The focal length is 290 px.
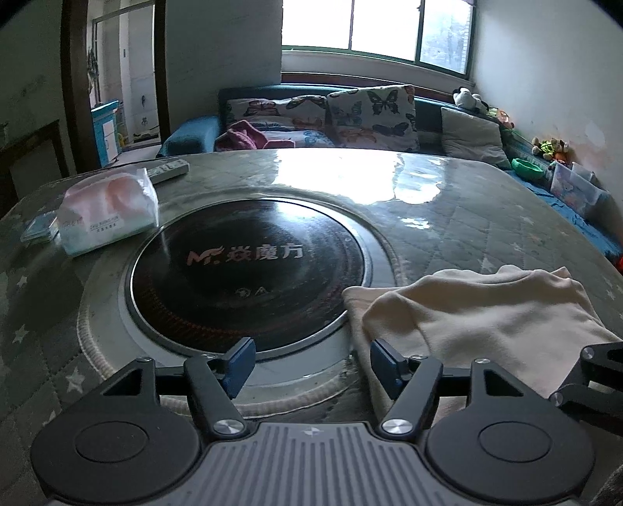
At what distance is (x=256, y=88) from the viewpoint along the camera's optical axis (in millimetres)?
1547

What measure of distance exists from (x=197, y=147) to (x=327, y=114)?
36.55 inches

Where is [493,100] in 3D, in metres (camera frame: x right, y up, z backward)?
(1.766, 1.687, -2.027)

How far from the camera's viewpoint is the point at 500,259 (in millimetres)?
288

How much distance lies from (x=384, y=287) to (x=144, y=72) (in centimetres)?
439.9

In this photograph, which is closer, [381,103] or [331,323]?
[331,323]

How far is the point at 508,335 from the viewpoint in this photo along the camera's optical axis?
0.184m

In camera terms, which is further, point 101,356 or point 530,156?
point 530,156

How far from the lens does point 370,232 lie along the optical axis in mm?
316

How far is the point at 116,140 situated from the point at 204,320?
11.703 feet

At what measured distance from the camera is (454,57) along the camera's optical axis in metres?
2.112

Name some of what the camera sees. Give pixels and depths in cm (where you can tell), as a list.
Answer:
- folded cream garment (479, 315): 19.5 cm
- black round hotplate (249, 269): 25.7 cm
- remote (167, 171): 40.0 cm
- plastic box (572, 191)

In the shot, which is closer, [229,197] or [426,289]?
[426,289]

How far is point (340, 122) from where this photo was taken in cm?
163.9

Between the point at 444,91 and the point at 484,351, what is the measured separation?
3.089 metres

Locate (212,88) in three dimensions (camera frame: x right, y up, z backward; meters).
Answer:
(-0.660, 1.208, -1.532)

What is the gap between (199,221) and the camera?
0.314 meters

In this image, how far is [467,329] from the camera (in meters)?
0.176
